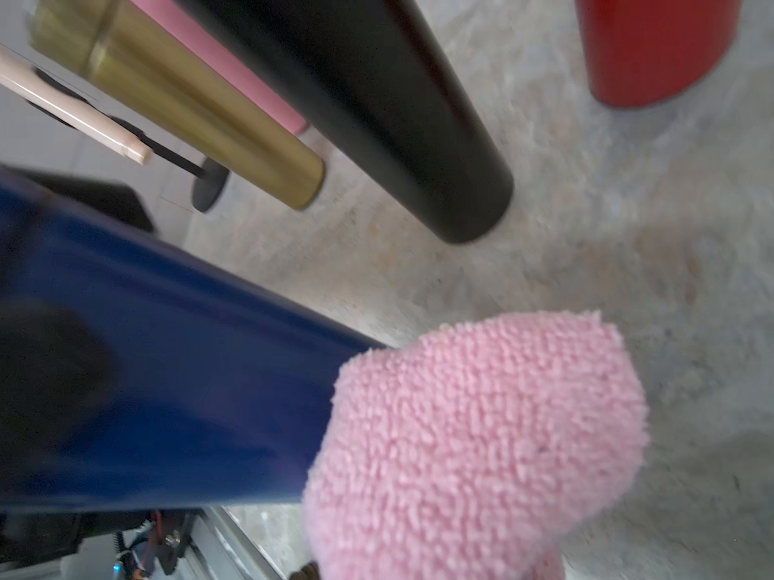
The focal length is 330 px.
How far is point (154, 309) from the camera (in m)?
0.068
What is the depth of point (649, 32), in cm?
15.1
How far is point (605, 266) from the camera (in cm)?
18.0
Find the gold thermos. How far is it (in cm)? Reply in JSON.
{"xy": [189, 99], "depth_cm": 27.4}
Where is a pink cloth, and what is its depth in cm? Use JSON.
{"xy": [476, 442], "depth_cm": 5.4}
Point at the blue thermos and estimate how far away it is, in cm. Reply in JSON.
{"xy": [173, 381], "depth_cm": 7.1}
